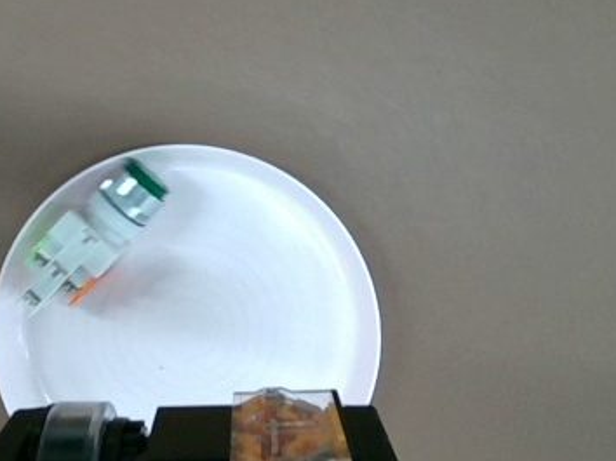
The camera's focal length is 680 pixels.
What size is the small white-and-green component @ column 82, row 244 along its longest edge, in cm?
8.4 centimetres
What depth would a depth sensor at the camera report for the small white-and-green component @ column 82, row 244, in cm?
30.1 centimetres
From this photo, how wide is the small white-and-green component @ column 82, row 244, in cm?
3.0 centimetres
